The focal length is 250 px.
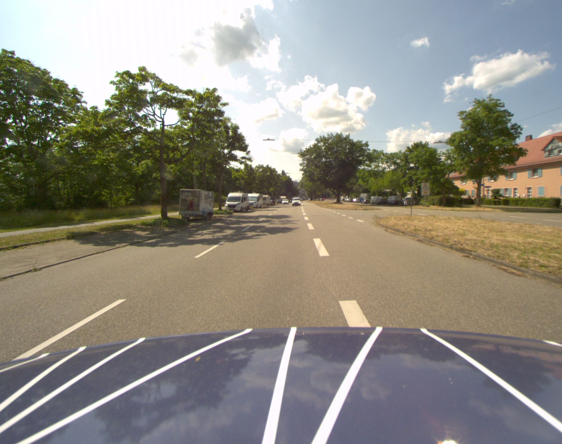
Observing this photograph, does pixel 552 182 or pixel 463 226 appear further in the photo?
pixel 552 182

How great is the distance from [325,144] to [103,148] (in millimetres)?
45663

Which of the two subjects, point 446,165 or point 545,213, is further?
point 446,165

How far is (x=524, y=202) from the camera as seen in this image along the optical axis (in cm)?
3421

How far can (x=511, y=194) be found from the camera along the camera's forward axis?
4031 cm

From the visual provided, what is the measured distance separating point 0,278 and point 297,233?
9.44m

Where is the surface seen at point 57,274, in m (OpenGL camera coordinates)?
(-5.53, -1.27, -6.74)

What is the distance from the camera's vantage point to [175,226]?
615 inches

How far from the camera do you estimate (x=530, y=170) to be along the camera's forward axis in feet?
118

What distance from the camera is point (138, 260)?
309 inches

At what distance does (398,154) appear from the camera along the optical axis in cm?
7578

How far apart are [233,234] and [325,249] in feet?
19.3

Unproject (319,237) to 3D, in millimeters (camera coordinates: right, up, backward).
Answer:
(1793, -664, -11385)

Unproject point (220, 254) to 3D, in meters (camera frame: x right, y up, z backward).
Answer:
(-1.89, -1.00, -8.28)

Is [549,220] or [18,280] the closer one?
[18,280]

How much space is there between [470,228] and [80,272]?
14941 mm

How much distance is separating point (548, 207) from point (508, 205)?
27.0ft

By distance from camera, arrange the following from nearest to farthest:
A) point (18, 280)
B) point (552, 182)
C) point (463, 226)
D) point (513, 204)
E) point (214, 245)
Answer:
point (18, 280) → point (214, 245) → point (463, 226) → point (552, 182) → point (513, 204)

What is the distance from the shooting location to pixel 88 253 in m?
9.02

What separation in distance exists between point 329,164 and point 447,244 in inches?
1936

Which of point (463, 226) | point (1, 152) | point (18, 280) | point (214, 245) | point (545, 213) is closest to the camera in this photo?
point (18, 280)

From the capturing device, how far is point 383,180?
67.7m

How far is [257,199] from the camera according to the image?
45.0 m
